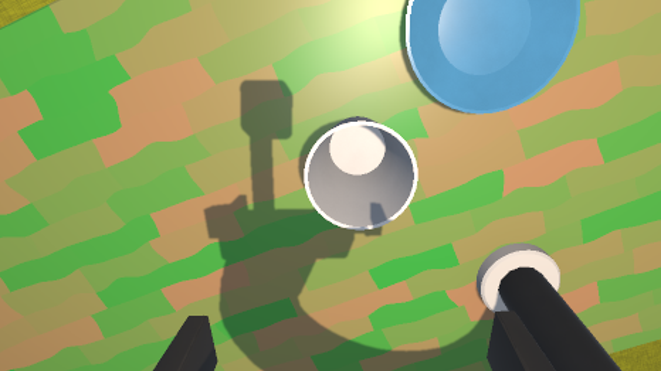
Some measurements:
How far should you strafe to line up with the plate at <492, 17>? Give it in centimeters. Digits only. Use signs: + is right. 12.9
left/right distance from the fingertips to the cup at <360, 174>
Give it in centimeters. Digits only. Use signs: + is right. 1.2
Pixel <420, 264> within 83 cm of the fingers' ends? Yes
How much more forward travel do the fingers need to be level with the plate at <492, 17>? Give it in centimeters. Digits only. 30.0
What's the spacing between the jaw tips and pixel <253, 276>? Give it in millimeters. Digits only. 357
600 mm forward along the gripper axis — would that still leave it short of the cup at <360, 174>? No
